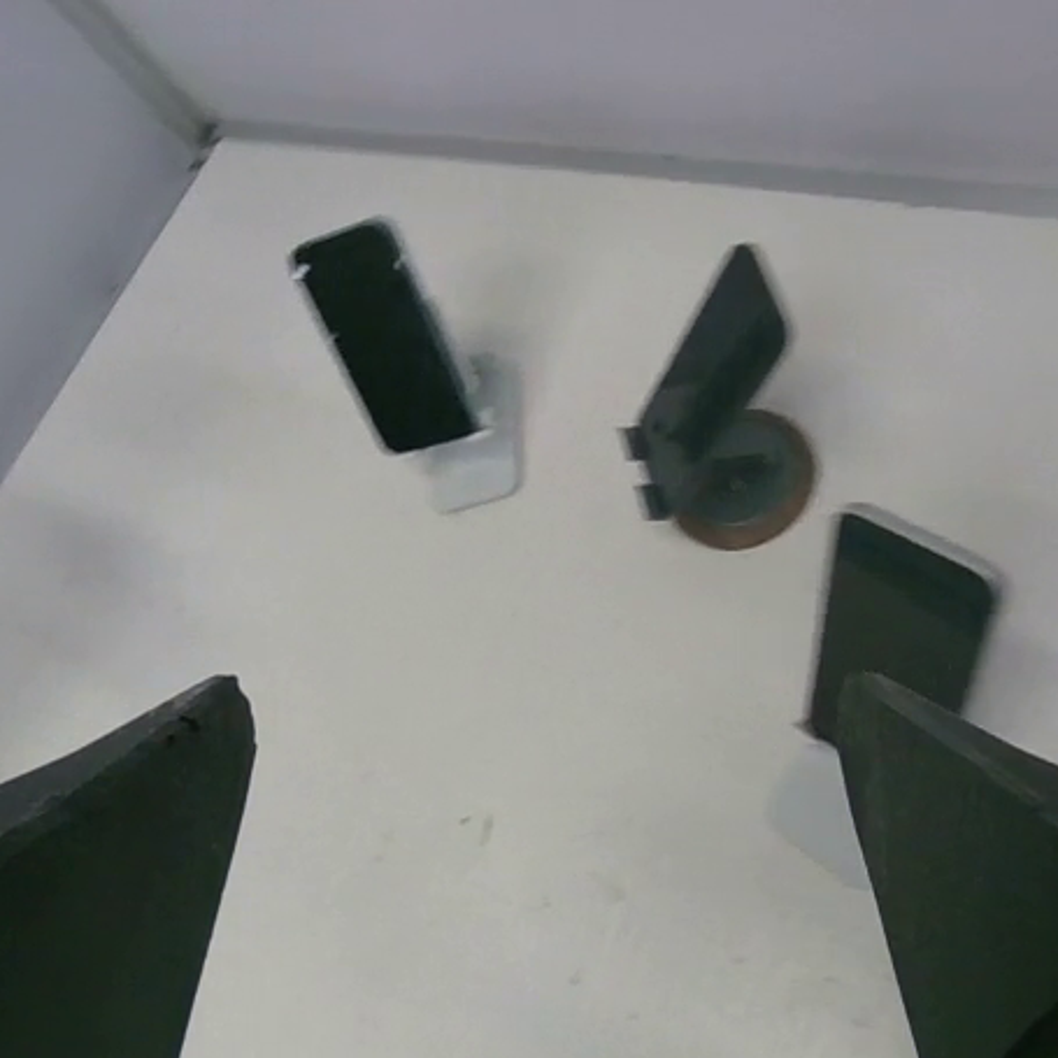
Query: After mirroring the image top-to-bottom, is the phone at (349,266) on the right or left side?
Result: left
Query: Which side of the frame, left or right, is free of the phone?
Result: right
